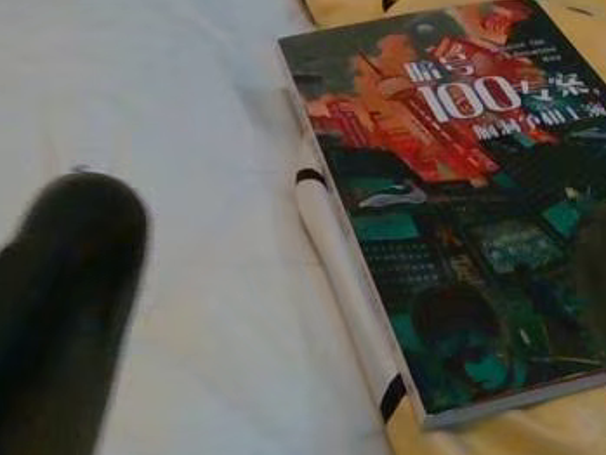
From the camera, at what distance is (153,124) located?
0.33 m

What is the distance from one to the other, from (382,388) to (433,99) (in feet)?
0.44

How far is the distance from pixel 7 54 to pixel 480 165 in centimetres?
24.3

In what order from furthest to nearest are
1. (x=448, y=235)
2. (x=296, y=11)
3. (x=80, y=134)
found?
(x=296, y=11) > (x=80, y=134) > (x=448, y=235)

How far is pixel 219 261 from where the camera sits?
28.0 cm

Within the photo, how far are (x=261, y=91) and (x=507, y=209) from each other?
142 millimetres

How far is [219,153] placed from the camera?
1.044 ft

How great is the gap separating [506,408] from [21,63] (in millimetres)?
278

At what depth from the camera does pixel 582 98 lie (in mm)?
310

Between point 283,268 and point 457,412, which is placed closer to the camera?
point 457,412

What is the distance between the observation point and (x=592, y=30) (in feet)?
1.15

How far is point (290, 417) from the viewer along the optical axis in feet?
0.81

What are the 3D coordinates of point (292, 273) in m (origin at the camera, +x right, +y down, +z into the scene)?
(-0.004, 0.018, 0.280)

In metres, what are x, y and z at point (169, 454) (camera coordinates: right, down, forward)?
(-0.043, 0.073, 0.236)

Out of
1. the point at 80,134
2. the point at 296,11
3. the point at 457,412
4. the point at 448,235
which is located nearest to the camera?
the point at 457,412

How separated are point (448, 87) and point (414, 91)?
16mm

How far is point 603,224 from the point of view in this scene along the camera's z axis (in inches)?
3.74

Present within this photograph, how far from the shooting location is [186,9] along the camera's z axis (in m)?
0.40

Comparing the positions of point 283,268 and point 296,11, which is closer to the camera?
point 283,268

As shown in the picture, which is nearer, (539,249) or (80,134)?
(539,249)

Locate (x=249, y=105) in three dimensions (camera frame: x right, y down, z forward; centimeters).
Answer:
(-2.6, -6.0, 34.3)

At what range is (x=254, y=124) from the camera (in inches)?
13.11

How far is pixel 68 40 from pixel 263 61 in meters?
0.10
